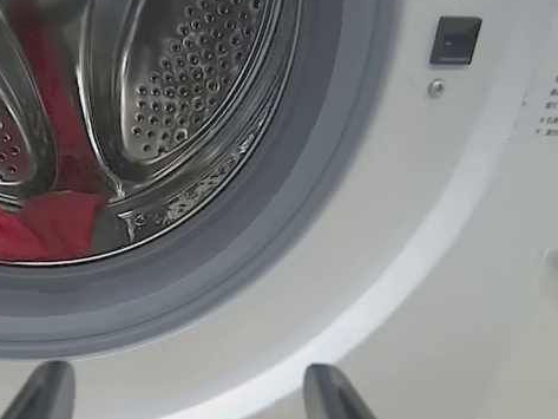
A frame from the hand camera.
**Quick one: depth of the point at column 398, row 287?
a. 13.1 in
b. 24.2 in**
a.

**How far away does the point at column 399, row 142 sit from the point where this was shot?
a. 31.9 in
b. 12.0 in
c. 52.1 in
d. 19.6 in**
b.

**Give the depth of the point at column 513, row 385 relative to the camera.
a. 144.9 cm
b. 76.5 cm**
b.

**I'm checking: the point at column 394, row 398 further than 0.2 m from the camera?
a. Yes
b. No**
a.

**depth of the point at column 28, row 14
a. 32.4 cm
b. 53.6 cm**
b.

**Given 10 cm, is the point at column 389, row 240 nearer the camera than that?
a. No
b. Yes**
a.

